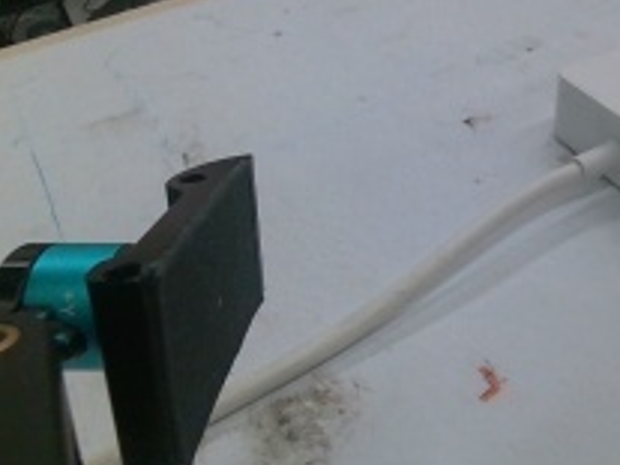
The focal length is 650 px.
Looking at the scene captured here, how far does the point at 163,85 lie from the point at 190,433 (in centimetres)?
30.1

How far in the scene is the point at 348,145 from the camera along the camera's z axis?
0.285 m

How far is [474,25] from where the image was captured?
1.159 feet

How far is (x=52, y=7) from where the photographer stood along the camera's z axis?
1.514 metres

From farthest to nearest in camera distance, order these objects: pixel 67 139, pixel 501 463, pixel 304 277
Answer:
pixel 67 139
pixel 304 277
pixel 501 463

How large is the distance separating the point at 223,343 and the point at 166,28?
364mm

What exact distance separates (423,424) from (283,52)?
0.818ft

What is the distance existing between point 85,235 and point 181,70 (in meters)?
0.136

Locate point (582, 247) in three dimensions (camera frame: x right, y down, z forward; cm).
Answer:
(9.3, 0.5, 21.2)

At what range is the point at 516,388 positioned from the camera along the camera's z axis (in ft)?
0.585

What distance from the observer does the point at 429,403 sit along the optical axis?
0.595 ft

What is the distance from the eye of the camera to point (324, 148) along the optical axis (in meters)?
0.286

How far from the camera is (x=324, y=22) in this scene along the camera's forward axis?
1.280ft

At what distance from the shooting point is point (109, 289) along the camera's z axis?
0.075 m

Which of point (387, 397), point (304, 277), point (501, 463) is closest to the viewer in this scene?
point (501, 463)

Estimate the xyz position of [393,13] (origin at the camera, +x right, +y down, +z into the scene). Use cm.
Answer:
(5.1, -13.3, 38.5)

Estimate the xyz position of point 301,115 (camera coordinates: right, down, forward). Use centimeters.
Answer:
(-0.3, -5.6, 31.1)

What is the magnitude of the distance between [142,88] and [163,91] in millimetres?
14

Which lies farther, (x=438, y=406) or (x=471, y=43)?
(x=471, y=43)

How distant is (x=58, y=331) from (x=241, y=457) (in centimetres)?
11.1

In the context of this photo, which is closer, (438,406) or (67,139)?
(438,406)

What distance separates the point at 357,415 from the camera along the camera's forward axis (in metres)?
0.183
